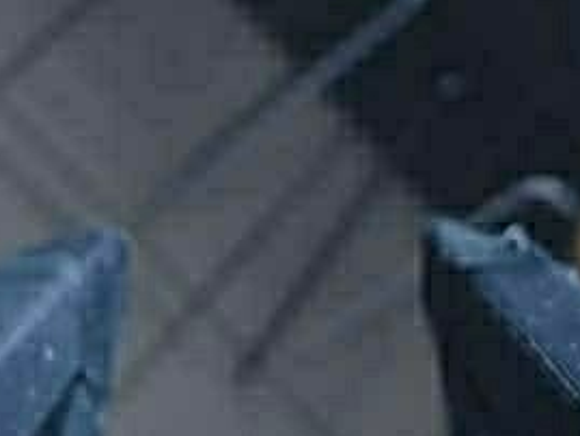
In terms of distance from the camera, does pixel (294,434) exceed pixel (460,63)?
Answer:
No
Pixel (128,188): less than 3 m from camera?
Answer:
Yes
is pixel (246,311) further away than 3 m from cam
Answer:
No
